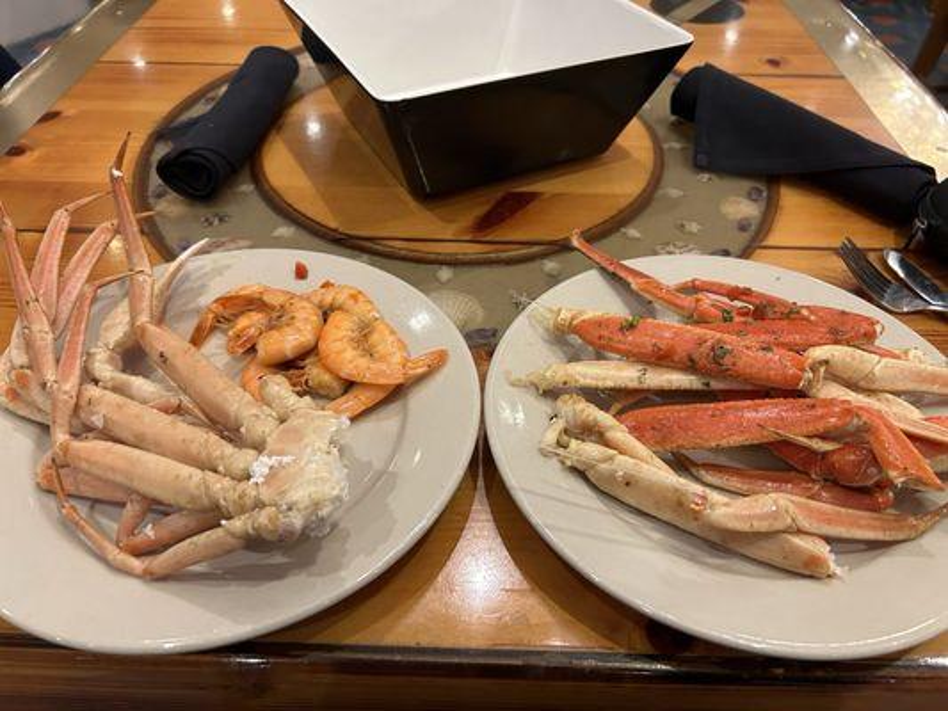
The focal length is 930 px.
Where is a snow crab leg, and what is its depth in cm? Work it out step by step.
Pixel: (779, 427)
Endpoints: (623, 416), (918, 452)
Size in pixels = sqrt((918 - 623)^2 + (452 - 416)^2) = 297 px
Physical size ≈ 15.2 cm
Distance from the camera = focal length * physical size / size in pixels = 930 * 15.2 / 297 = 47.6 cm
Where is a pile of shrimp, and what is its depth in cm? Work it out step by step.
Pixel: (317, 343)
Endpoints: (203, 313), (436, 368)
Size in pixels = sqrt((436 - 203)^2 + (368 - 313)^2) = 239 px
Physical size ≈ 13.8 cm
Distance from the camera = focal length * physical size / size in pixels = 930 * 13.8 / 239 = 53.7 cm
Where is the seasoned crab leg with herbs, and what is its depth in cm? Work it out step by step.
Pixel: (744, 310)
Endpoints: (570, 242), (872, 342)
Size in pixels = sqrt((872 - 570)^2 + (342 - 242)^2) = 318 px
Physical size ≈ 18.5 cm
Distance from the camera = focal length * physical size / size in pixels = 930 * 18.5 / 318 = 54.1 cm
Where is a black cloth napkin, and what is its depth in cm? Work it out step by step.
Pixel: (799, 146)
Endpoints: (674, 96), (945, 207)
Size in pixels = sqrt((945 - 674)^2 + (207 - 96)^2) = 293 px
Physical size ≈ 22.2 cm
Distance from the camera = focal length * physical size / size in pixels = 930 * 22.2 / 293 = 70.5 cm
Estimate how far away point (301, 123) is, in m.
0.767
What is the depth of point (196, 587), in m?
0.442
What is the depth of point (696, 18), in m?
0.930
